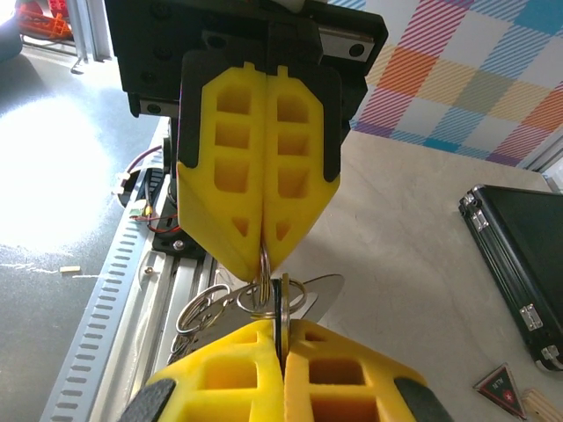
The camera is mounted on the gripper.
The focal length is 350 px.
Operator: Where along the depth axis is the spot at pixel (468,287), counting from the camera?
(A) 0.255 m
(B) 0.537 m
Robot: B
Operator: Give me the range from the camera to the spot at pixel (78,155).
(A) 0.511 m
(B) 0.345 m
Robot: A
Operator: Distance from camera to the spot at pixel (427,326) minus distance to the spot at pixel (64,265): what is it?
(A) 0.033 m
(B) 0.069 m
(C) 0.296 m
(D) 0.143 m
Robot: B
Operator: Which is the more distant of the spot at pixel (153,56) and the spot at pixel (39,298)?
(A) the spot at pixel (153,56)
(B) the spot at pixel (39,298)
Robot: B
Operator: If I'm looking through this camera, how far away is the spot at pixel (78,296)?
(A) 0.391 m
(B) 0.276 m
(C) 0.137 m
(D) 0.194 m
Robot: A
